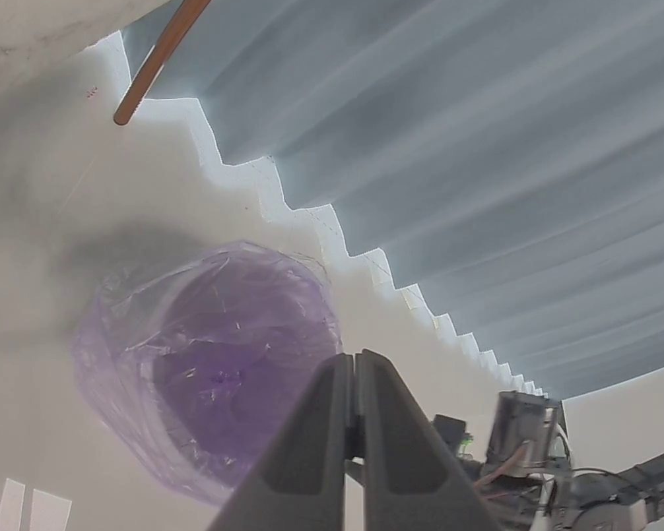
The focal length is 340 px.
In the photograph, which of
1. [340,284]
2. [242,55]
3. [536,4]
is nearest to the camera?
[536,4]

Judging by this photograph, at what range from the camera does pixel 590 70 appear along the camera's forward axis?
445 millimetres

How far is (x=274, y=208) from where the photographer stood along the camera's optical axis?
2.431 ft

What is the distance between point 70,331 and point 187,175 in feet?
1.090

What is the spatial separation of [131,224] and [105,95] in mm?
238

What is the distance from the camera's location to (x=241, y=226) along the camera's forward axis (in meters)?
0.660

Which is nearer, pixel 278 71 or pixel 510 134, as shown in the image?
pixel 278 71

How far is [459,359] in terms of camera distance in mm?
1211

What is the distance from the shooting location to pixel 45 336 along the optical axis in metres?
0.360

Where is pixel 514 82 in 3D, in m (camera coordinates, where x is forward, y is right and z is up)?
(0.414, 0.274, 0.260)

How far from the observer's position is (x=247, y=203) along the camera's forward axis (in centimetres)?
68.5

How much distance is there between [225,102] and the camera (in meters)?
0.570

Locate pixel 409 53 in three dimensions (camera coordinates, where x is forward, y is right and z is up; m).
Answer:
(0.478, 0.128, 0.342)

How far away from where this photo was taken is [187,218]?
1.859 feet

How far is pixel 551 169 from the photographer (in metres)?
0.544

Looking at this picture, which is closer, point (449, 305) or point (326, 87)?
point (326, 87)

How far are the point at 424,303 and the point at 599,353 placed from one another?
915 millimetres

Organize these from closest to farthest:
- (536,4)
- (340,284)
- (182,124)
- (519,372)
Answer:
(536,4), (182,124), (340,284), (519,372)

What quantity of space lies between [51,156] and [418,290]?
0.996m

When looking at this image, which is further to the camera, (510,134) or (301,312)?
(510,134)

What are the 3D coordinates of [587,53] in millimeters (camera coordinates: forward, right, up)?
(345, 369, 281)

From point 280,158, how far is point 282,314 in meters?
0.439

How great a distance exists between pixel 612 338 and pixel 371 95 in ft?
4.492
